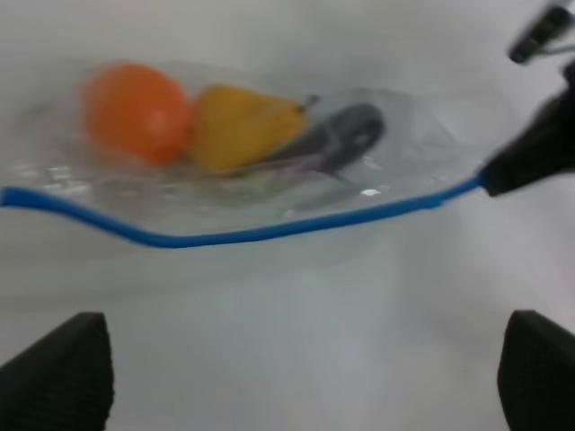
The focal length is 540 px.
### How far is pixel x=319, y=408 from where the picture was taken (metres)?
0.395

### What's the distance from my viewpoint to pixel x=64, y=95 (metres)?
0.427

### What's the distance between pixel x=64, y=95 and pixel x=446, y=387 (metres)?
0.375

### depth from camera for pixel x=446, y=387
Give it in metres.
0.430

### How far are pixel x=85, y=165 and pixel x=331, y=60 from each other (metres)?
0.262

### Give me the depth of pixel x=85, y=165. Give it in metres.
0.410

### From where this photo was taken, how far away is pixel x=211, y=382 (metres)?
0.381

